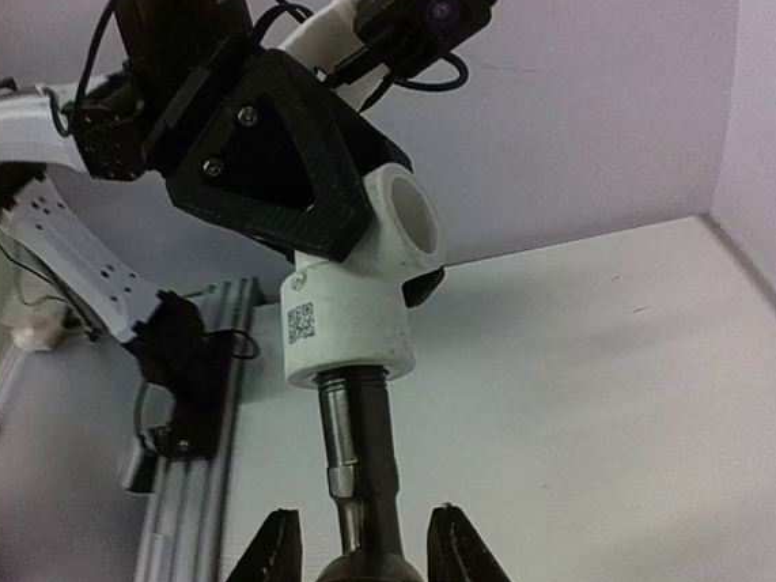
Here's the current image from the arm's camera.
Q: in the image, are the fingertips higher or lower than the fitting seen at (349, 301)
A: Lower
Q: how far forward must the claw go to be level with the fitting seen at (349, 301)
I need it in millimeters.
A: 50 mm
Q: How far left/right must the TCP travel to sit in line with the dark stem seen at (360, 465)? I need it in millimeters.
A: Left: 3 mm
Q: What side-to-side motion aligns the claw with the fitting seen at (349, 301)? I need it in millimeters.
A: Left: 5 mm
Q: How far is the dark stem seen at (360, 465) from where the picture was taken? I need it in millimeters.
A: 118 mm
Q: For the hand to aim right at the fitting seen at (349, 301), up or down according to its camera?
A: Up
